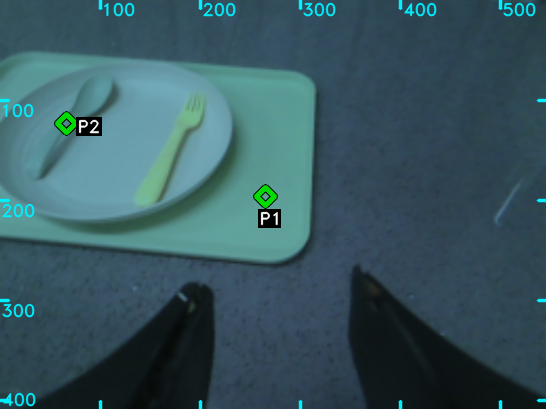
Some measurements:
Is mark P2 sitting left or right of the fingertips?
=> left
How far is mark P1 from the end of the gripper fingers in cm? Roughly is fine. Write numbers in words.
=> twenty-eight centimetres
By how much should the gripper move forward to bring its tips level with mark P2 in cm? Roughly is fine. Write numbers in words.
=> thirty-two centimetres
